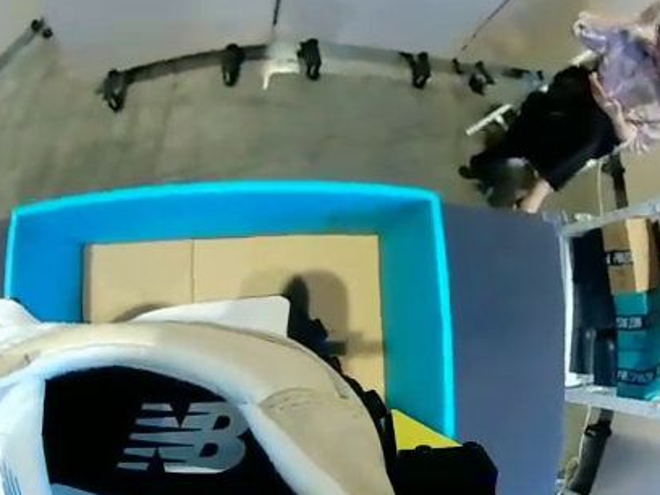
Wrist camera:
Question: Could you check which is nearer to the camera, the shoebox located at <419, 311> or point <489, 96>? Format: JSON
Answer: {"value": "shoebox located at <419, 311>"}

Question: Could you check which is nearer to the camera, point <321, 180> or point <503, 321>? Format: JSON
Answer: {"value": "point <503, 321>"}

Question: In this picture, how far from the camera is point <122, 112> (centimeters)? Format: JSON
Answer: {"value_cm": 114.4}

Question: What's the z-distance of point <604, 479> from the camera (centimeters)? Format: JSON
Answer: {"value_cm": 104.1}

